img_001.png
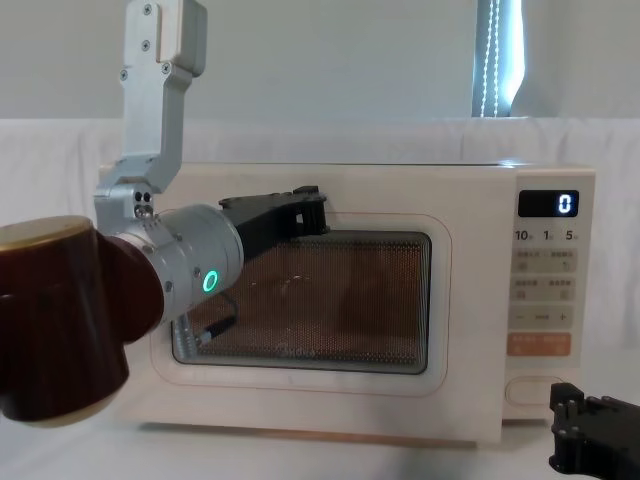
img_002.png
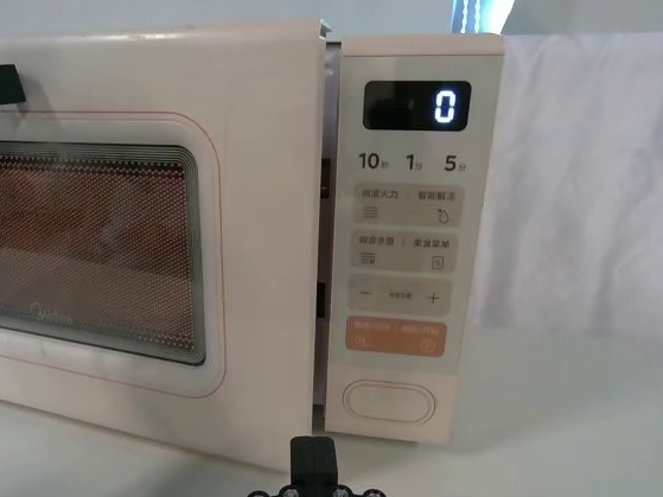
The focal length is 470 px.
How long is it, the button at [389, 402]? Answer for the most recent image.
About 5.8 cm, I think.
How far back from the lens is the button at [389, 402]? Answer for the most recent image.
Depth: 29.5 cm.
